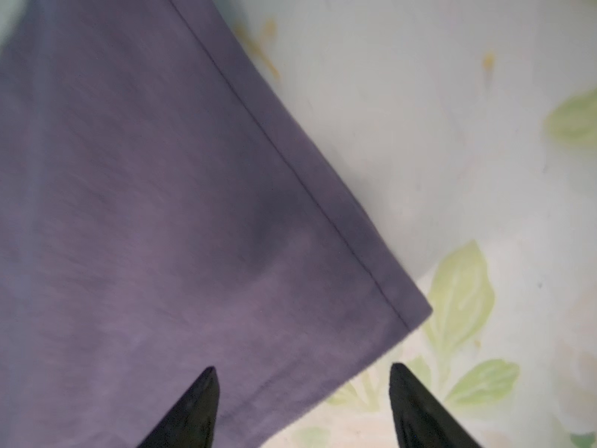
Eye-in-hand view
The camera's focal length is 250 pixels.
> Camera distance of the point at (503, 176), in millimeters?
Approximately 114mm
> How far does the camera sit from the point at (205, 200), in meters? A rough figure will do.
Approximately 0.13m
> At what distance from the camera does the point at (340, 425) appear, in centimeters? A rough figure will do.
Approximately 14cm
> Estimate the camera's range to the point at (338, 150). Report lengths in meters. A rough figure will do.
Approximately 0.12m
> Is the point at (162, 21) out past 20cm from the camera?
No
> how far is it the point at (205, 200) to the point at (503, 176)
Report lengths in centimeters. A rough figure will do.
Approximately 14cm
